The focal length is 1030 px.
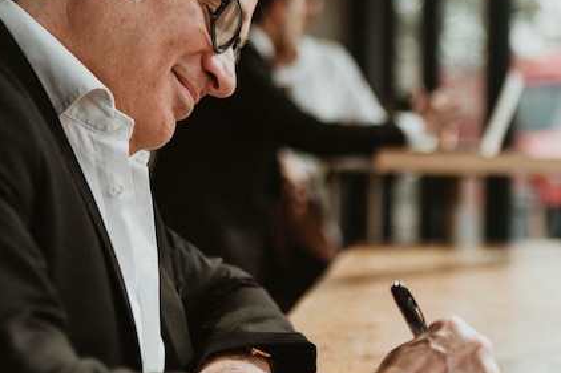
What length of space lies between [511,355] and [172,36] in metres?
0.78

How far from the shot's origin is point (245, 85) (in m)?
2.69

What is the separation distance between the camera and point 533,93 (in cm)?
390

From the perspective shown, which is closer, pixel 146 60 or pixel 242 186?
pixel 146 60

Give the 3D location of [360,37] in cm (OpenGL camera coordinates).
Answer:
(56, 104, -717)

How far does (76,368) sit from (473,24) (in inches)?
157

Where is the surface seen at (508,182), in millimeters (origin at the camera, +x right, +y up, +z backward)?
(912, 16, -4132)

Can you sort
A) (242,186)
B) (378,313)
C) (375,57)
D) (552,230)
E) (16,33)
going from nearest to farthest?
(16,33) → (378,313) → (242,186) → (552,230) → (375,57)

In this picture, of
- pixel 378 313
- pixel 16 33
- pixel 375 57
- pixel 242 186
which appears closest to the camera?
pixel 16 33

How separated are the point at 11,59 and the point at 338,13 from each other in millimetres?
6507

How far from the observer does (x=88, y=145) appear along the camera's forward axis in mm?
1103

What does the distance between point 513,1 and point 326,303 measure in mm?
2200

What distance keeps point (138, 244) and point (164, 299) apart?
111mm

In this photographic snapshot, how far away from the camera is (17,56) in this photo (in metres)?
1.03

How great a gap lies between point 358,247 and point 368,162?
271 millimetres

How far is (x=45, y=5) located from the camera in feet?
3.64

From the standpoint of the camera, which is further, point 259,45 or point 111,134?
point 259,45

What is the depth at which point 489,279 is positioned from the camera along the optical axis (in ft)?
8.03

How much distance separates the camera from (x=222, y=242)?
8.96 ft

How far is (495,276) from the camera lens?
250 centimetres

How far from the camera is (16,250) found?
788 mm

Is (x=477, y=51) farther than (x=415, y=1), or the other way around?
(x=415, y=1)

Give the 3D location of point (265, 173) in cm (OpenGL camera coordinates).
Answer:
(-4, 4, -289)
